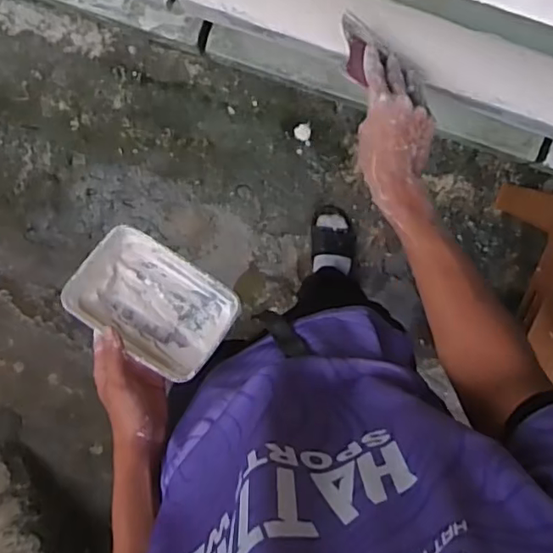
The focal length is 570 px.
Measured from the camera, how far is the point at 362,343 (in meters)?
0.579

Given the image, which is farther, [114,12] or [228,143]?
[228,143]

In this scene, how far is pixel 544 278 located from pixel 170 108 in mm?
984

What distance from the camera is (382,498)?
343 millimetres

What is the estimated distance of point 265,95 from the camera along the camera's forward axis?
1467 mm

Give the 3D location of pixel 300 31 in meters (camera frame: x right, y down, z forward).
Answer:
(0.030, -0.307, 0.720)

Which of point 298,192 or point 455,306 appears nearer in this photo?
point 455,306

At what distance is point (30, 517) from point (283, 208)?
3.350 feet

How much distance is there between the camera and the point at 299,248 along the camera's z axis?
1526mm

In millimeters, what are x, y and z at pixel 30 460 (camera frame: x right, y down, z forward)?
(-668, 500, 1561)

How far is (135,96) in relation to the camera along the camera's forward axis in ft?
4.837

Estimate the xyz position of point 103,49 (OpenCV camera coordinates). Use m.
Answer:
(-0.437, -0.572, 1.445)

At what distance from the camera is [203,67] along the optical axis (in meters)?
1.449

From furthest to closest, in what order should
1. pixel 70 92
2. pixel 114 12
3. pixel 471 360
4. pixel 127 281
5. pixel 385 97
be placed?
1. pixel 70 92
2. pixel 114 12
3. pixel 127 281
4. pixel 385 97
5. pixel 471 360

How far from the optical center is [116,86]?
1466 mm

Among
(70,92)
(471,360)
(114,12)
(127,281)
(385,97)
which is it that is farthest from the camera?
(70,92)

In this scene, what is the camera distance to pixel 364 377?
53.6cm

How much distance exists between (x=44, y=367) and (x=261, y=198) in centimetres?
75.5

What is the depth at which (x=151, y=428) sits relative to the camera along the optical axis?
0.583m

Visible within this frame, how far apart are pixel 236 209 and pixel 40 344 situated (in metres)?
0.660

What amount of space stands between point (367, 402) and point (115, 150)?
122.6cm

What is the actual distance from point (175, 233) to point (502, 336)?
45.47 inches

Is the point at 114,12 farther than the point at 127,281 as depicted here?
Yes
